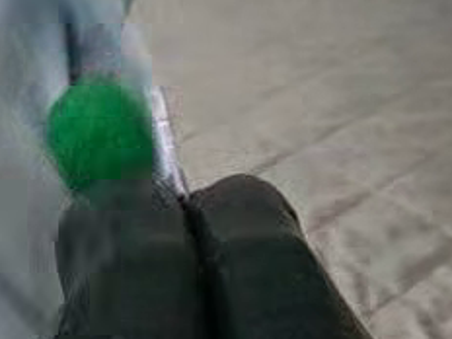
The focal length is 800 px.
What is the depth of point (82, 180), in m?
0.111
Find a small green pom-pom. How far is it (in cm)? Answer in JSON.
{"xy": [102, 141], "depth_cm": 11.2}
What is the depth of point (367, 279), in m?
0.630
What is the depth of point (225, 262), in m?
0.076
